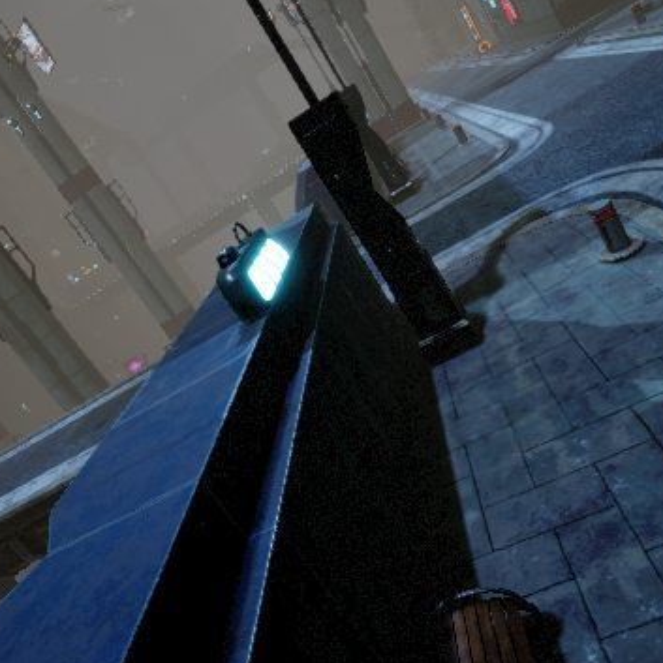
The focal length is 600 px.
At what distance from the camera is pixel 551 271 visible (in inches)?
281

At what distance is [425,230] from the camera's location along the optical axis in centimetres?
1165

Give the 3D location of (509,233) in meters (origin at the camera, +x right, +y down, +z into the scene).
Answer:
(2.57, -1.44, 8.86)

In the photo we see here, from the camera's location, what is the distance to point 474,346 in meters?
6.63

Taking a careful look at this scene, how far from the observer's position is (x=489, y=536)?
424 centimetres

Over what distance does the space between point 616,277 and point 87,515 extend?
5.44 metres

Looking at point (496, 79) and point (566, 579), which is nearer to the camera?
point (566, 579)

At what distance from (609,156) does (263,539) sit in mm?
8905

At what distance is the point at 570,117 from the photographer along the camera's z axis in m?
12.8

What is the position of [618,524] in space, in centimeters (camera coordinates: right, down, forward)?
(171, 115, 376)

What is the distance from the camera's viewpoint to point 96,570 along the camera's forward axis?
91.8 inches

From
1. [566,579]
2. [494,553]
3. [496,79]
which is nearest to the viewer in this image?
[566,579]

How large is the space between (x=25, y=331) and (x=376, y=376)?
20.6 metres

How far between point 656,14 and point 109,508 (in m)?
19.8

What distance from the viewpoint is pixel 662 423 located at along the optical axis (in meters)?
4.25

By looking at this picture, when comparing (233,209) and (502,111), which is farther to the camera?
(233,209)

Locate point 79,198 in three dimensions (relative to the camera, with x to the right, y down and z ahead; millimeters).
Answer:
(-13289, -7047, 30676)

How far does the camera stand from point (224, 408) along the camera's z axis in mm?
3087

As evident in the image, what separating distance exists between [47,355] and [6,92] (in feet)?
49.2

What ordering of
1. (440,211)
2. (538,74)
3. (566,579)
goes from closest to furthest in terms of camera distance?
(566,579)
(440,211)
(538,74)

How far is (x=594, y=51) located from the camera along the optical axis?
17.7 m

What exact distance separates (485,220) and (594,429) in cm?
613

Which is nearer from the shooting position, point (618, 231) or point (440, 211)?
point (618, 231)
